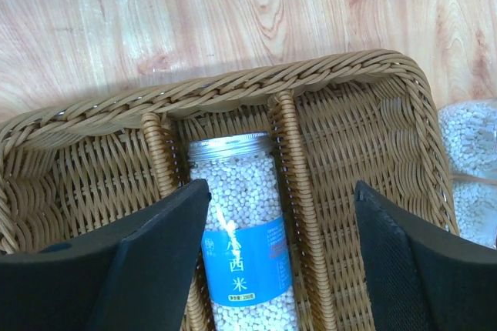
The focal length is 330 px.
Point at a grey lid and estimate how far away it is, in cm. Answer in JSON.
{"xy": [209, 149], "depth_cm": 20.8}
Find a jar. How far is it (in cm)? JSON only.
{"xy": [232, 161], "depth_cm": 21.1}
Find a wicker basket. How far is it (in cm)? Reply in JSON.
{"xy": [79, 163], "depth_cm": 24.7}
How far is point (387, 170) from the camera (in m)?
0.287
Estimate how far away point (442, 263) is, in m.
0.059
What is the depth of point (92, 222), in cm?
24.9
